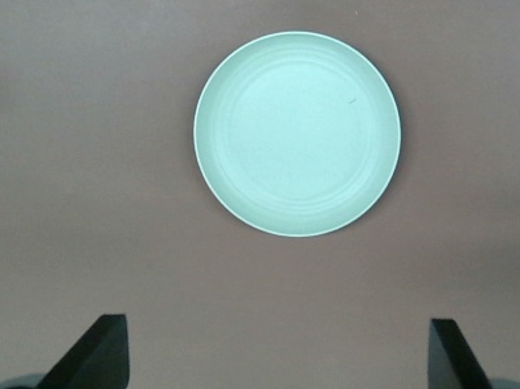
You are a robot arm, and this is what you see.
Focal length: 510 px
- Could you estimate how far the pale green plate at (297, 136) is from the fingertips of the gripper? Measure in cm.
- about 42.0 centimetres
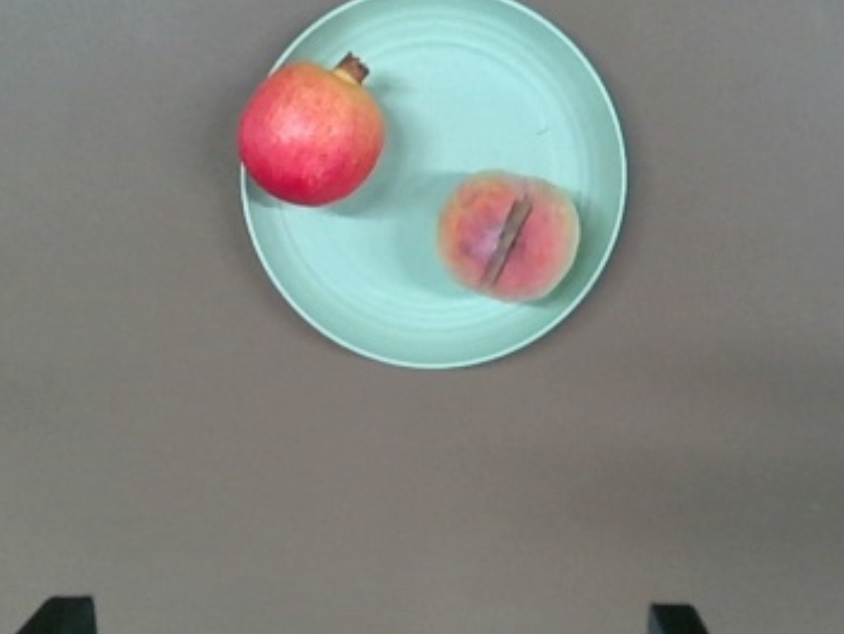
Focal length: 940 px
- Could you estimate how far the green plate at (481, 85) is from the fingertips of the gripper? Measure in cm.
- about 43.2 centimetres
